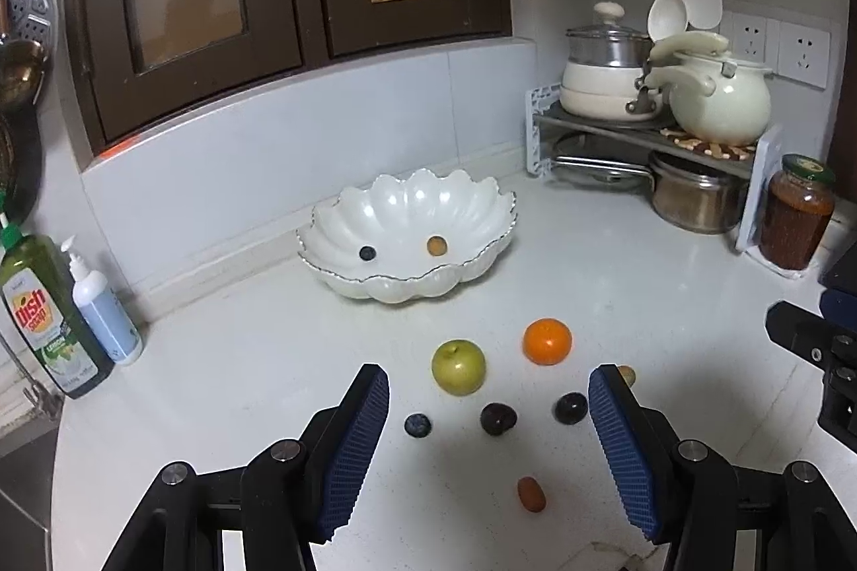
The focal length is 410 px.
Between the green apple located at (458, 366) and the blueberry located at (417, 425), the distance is 0.061 m.
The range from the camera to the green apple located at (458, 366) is 0.330 m.
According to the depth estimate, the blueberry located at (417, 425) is 0.312 m from the camera.
